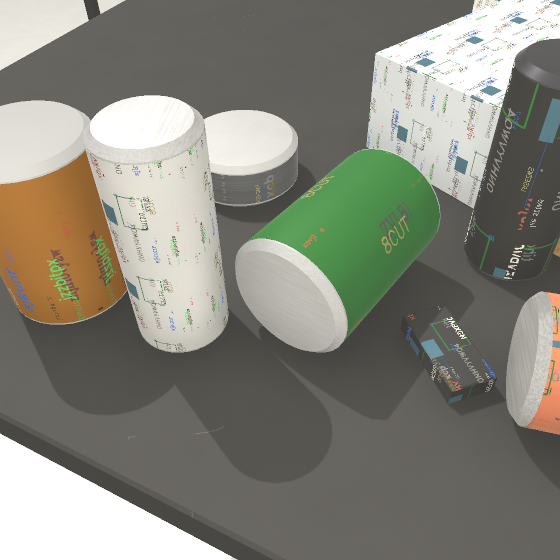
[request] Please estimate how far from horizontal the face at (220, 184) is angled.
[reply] 90°
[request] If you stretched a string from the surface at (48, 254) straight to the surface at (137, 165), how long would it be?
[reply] 3.9 in
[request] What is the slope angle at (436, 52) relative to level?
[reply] 0°
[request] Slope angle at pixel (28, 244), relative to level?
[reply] 90°
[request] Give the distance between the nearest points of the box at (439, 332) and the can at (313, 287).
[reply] 0.6 in
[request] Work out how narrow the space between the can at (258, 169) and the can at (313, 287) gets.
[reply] 1.9 in
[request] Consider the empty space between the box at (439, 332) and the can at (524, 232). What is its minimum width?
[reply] 1.8 in
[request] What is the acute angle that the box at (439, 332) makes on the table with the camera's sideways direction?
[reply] 72°
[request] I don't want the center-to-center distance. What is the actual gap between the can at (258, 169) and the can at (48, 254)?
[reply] 3.0 in
